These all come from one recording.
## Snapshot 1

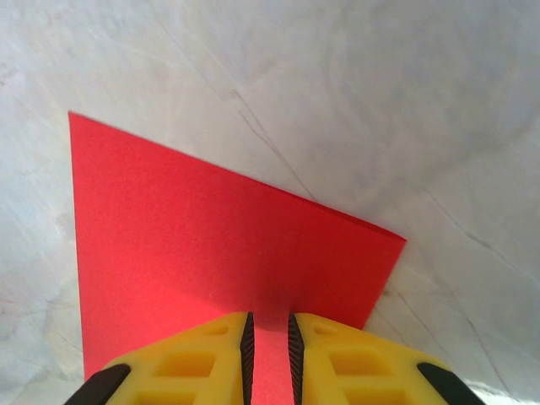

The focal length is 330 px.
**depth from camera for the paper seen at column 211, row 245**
93 millimeters

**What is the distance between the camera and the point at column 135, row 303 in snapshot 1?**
116 millimeters

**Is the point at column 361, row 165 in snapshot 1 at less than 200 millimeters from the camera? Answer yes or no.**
yes

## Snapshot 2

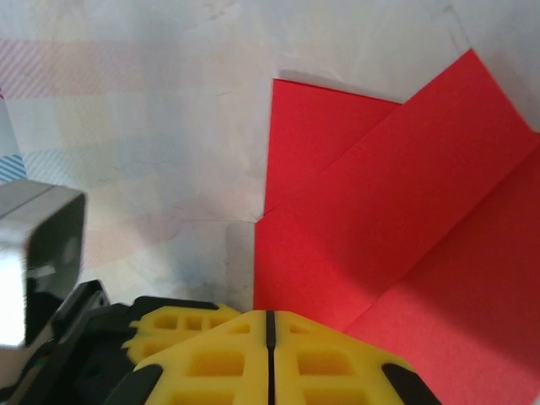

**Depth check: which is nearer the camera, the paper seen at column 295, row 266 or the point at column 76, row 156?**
the paper seen at column 295, row 266

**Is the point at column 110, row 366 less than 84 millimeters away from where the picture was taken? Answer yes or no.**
no

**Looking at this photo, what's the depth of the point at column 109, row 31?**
184 millimeters

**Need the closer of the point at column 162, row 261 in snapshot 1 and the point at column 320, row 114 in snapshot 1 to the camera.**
the point at column 320, row 114 in snapshot 1

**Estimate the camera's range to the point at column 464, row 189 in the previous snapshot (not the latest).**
64 millimeters

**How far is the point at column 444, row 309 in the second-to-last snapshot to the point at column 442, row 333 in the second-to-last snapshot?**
7 millimeters

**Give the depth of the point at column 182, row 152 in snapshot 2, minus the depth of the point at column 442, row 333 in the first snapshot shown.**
87 millimeters

